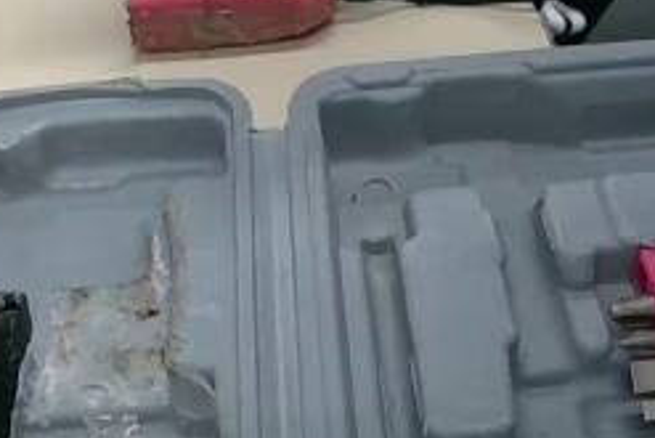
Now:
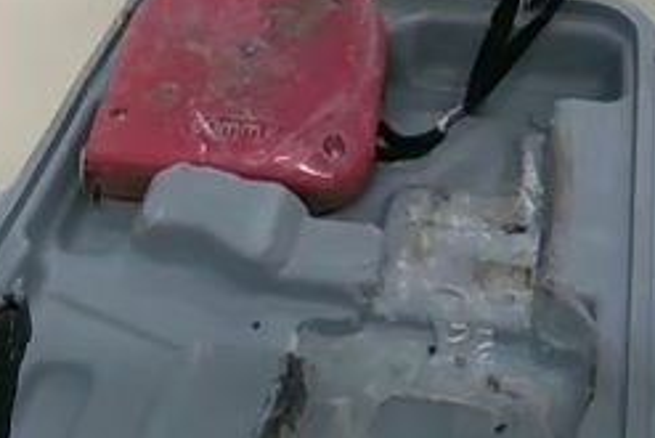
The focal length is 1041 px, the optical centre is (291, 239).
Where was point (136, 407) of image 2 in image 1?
out of view
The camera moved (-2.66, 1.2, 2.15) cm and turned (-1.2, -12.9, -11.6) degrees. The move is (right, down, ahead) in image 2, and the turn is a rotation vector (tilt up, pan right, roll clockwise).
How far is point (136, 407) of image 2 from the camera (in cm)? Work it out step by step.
Same point in image 1: out of view, so can't triangulate
Depth ≈ 18.1 cm
